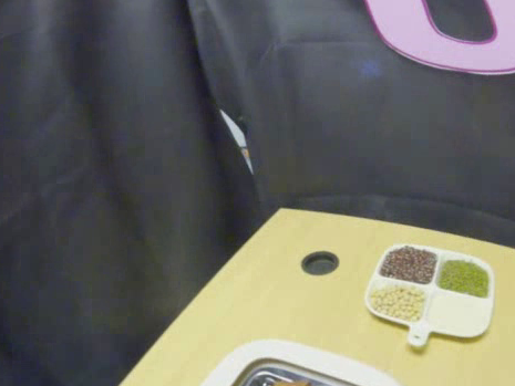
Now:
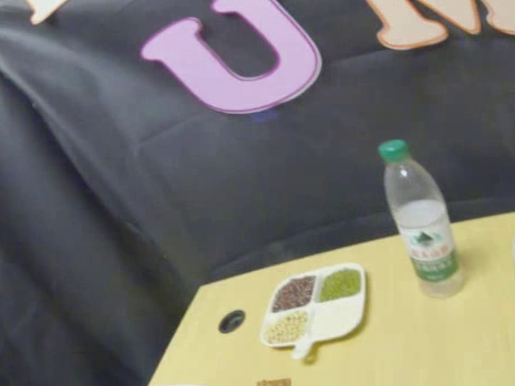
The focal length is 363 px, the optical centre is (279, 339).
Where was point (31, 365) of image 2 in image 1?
[51, 239]
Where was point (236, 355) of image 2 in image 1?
[319, 305]
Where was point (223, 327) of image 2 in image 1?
[306, 265]
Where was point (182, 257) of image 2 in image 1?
[273, 170]
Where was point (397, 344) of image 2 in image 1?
[512, 365]
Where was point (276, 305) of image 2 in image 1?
[386, 269]
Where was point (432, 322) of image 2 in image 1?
out of view
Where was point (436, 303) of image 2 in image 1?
out of view
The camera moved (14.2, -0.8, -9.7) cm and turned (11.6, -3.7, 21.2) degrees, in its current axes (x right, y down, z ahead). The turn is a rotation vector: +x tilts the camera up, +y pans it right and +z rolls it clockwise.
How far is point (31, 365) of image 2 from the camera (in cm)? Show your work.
Same point in image 1: (51, 239)
Lens distortion: too large to triangulate
Depth by eye ≈ 57.5 cm
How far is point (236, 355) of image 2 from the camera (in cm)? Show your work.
Same point in image 1: (319, 305)
Lens distortion: too large to triangulate
Depth by eye ≈ 54.5 cm
